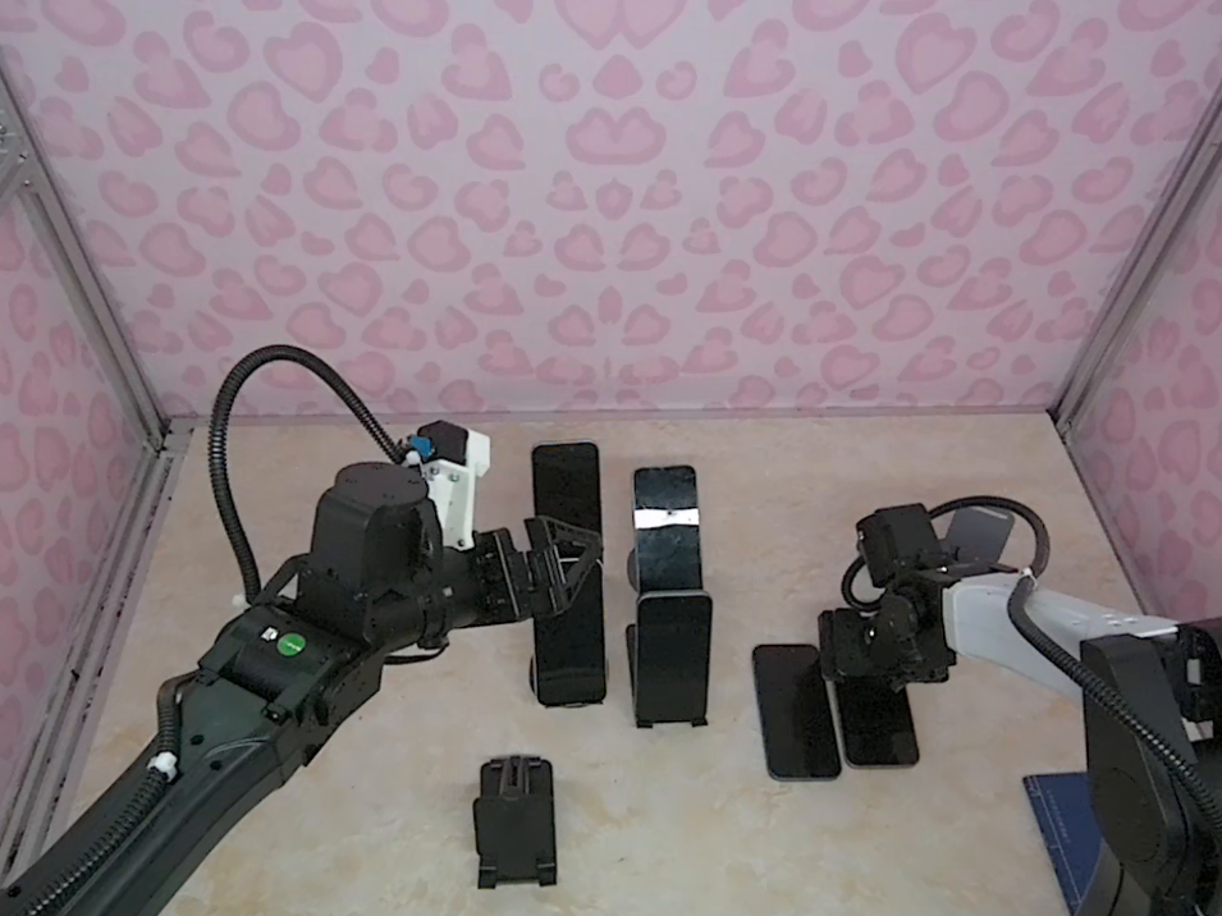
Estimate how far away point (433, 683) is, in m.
0.991
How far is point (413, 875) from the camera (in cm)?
86.7
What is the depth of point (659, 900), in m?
0.856
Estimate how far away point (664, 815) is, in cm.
90.7
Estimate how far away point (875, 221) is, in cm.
106.1
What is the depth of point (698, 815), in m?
0.905
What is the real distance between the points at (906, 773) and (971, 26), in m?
0.716
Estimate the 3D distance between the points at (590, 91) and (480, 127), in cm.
11.6
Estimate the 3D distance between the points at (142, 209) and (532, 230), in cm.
41.8
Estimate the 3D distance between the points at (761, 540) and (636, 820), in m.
0.369
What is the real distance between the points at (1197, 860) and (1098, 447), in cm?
84.5
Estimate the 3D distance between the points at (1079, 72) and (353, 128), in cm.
71.6
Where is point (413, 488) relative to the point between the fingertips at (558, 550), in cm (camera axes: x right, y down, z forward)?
-8.7, -4.7, -16.6
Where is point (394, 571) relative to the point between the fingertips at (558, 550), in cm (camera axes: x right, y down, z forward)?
-9.9, 0.4, -16.7
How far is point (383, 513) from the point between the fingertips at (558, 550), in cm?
21.7
